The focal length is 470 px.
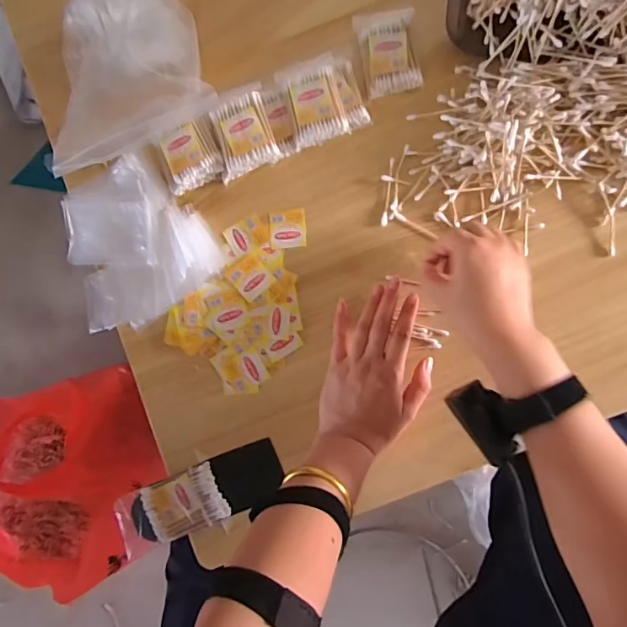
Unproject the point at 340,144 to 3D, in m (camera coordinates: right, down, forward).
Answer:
(0.030, -0.187, 0.520)

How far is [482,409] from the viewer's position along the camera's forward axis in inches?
15.35

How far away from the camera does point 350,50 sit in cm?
51.1

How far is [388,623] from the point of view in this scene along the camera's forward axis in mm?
950

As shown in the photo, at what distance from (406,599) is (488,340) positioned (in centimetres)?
80.8

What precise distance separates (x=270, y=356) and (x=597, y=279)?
338mm

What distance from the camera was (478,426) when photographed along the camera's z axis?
0.40 meters

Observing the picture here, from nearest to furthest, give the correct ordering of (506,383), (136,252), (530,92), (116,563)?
(506,383)
(530,92)
(136,252)
(116,563)

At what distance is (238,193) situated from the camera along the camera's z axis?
538 mm

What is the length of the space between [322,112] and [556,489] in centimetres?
40.6

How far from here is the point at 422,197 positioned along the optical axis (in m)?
0.49

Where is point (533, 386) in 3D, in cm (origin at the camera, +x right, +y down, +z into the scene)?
(16.6, 5.5, 35.5)

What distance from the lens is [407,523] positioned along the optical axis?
969 mm

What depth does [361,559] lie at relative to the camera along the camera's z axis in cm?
101.8

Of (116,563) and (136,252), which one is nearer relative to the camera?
(136,252)

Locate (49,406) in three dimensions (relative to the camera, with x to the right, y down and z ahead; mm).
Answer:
(-457, 161, 815)

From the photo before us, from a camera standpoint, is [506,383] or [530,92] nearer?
[506,383]

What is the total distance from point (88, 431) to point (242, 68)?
0.64 m

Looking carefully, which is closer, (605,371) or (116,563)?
(605,371)

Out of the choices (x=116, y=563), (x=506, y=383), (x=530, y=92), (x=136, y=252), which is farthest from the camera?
(x=116, y=563)

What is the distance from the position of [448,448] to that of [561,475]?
0.448 feet

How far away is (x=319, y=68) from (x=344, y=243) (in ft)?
0.60

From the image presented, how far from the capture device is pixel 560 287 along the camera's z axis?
468 millimetres
